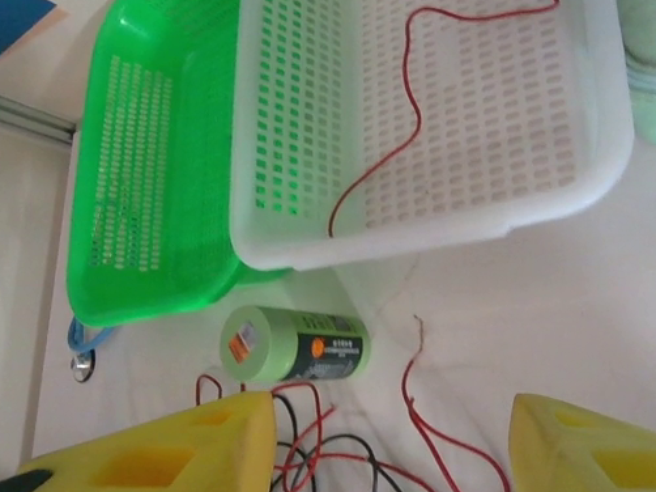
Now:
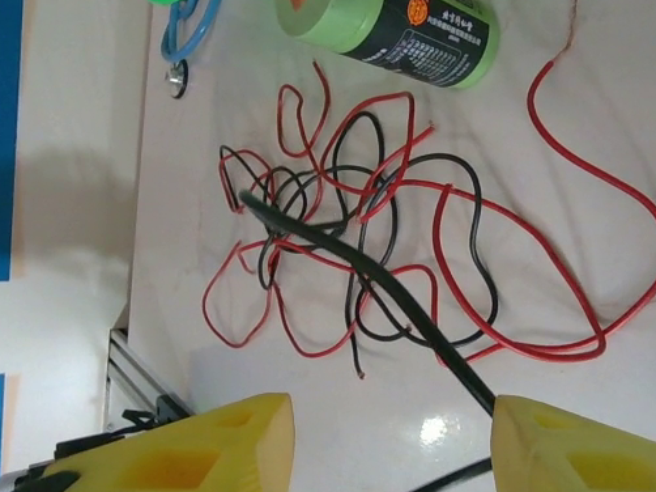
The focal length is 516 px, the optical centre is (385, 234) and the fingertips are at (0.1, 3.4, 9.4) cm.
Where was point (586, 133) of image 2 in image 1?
[440, 410]
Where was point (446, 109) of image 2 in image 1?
[340, 392]
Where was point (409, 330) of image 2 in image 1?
out of view
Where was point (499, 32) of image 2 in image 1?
[370, 338]
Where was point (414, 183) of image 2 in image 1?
[328, 456]
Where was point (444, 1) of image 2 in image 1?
[332, 335]
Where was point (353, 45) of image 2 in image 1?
[279, 378]
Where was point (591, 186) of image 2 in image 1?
[450, 447]
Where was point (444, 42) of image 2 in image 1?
[336, 359]
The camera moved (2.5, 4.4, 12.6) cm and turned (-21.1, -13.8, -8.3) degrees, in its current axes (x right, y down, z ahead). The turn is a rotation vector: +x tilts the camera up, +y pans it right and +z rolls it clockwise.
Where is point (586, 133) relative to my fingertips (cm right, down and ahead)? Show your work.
Same point in image 1: (440, 410)
Lens distortion: small
With the camera's turn undone = (440, 410) rotated by (21.1, 13.8, 8.3) degrees = (553, 232)
Disparity in y = 232 − 133 = 99 px
Pixels from centre = 232 − 234 = -2 px
Depth = (focal length × move down − pixels from centre × move ahead) / disparity = (516 × 4.4 − (-2) × 12.6) / 99 = (2270.4 − (-25.2)) / 99 = 2295.6 / 99 = 23.2 cm
Right of the camera = (x − centre x) × depth / focal length = (586 − 385) × 23.2 / 516 = 9.0 cm
Down from the camera = (y − centre y) × depth / focal length = (133 − 234) × 23.2 / 516 = -4.5 cm
From the fingertips = (right, down, depth) − fingertips = (9.0, -4.5, 23.2) − (0.1, 3.4, 9.4) = (8.9, -7.9, 13.8) cm
Between the fingers? no
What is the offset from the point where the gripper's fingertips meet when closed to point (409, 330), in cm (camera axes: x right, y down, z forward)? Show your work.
Same point in image 1: out of view, so can't triangulate
Estimated depth ≈ 31.0 cm
Right of the camera = (x − centre x) × depth / focal length = (409 − 385) × 31.0 / 516 = 1.4 cm
Down from the camera = (y − centre y) × depth / focal length = (330 − 234) × 31.0 / 516 = 5.8 cm
From the fingertips = (right, down, depth) − fingertips = (1.4, 5.8, 31.0) − (0.1, 3.4, 9.4) = (1.3, 2.4, 21.6) cm
Between the fingers? no
